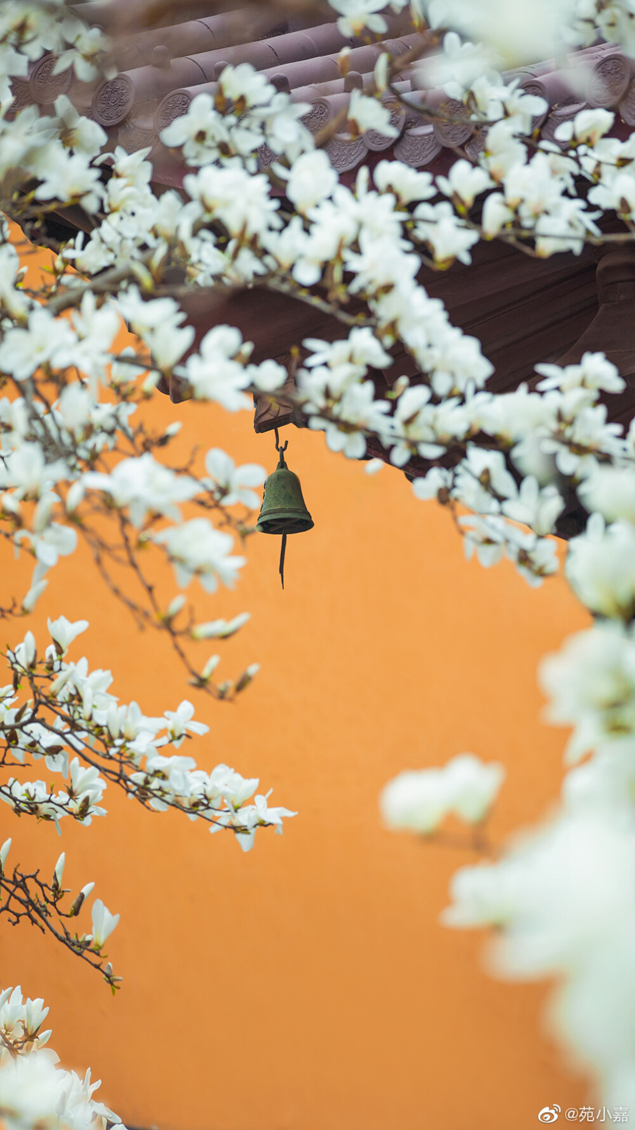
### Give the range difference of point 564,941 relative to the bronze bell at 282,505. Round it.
-6 feet

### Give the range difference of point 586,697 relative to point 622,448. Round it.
-2 feet

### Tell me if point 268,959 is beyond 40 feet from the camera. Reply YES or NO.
NO

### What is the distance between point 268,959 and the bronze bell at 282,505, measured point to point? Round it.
7 feet

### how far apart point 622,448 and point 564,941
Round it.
3 feet

